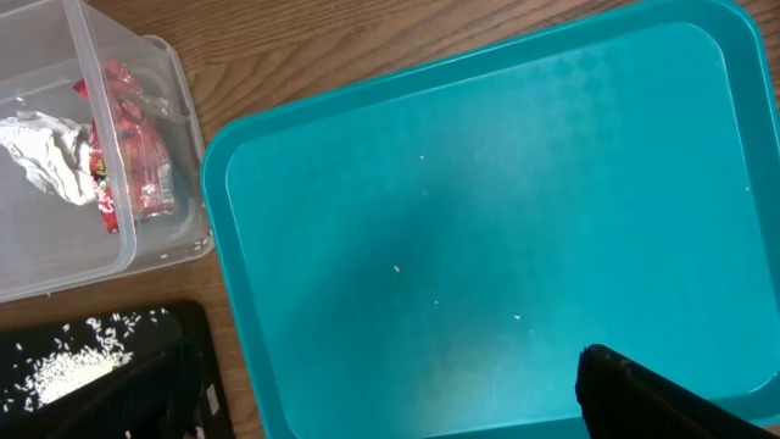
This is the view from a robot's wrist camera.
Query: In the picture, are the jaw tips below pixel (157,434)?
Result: No.
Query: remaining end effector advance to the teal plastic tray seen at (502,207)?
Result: Something like 0.202 m.
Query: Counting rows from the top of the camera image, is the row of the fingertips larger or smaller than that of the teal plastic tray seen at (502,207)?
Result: The row number is larger for the fingertips.
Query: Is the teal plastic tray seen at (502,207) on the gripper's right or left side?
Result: My answer: right.
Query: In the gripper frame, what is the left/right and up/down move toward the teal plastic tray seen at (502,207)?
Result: It's 0.084 m right and 0.051 m down.
